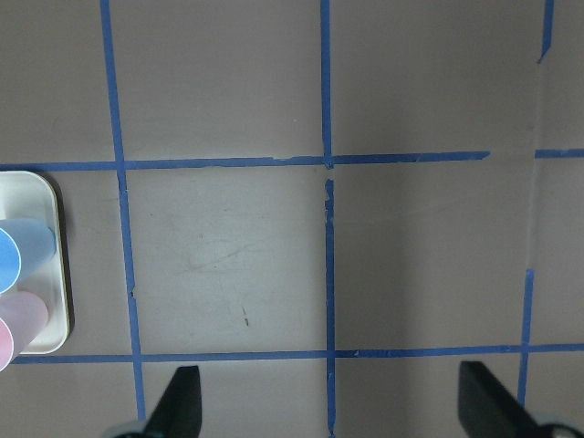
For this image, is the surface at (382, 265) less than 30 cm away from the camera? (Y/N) N
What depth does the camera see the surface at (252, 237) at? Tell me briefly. The surface at (252, 237) lies at roughly 50.4 cm from the camera.
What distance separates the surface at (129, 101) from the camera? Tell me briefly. In camera coordinates, the surface at (129, 101) has a depth of 47.8 cm.
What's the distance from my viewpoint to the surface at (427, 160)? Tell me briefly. The estimated depth of the surface at (427, 160) from the camera is 48.8 cm.
